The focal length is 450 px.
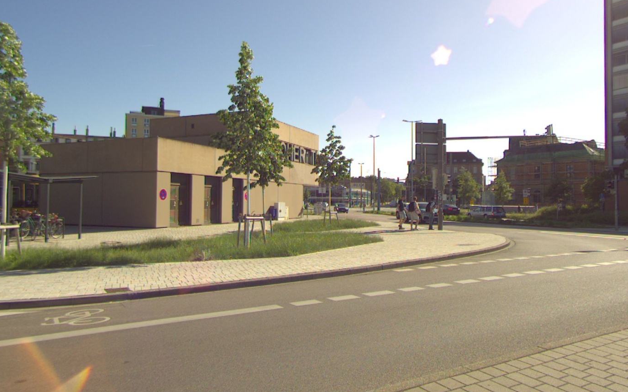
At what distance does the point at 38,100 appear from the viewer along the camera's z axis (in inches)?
444

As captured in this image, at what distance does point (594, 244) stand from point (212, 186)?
800 inches

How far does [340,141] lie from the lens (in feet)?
88.0

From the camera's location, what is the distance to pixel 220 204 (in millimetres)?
28412

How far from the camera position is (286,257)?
11.5 m

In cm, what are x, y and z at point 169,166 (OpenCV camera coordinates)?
(-772, -152, 2388)

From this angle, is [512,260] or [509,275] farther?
[512,260]

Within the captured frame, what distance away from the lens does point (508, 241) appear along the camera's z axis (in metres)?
16.7

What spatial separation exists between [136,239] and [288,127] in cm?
2200

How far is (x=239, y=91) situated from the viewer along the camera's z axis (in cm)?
1368

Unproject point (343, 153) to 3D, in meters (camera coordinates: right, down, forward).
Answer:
(1.66, -2.38, 26.20)

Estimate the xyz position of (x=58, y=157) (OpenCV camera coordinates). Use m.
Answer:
(-14.89, -2.16, 25.73)

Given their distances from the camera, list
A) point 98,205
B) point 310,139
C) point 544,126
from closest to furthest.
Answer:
point 98,205 → point 544,126 → point 310,139

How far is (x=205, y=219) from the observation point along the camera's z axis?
2724cm

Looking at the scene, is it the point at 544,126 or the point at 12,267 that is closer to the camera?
the point at 12,267

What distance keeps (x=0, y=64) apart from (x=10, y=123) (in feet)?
5.43

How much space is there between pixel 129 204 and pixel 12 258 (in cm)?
1348

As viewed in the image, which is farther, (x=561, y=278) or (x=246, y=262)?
(x=246, y=262)

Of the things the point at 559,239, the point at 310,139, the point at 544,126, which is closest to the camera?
the point at 559,239

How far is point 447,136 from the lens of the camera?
26.6 meters

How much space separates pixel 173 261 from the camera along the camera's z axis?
1070 cm

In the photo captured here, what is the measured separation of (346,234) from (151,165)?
1157cm

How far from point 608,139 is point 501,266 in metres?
78.4
